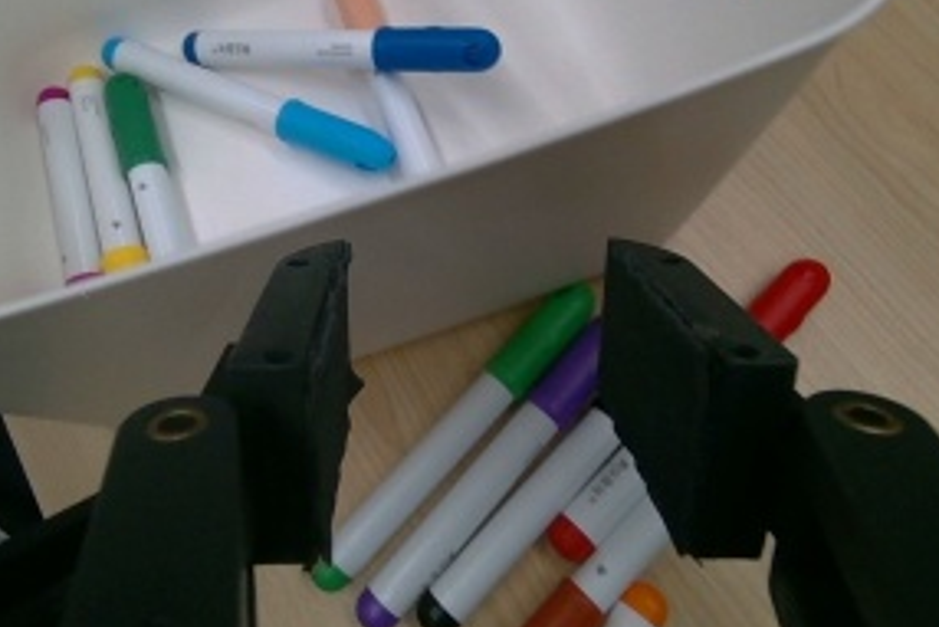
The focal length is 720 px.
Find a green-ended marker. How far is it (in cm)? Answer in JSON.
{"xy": [520, 362], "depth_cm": 24.3}
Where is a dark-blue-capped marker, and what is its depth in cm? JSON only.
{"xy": [448, 50], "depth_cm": 25.3}
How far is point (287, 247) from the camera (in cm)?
11.6
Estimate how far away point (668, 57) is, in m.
0.243
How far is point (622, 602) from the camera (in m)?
0.220
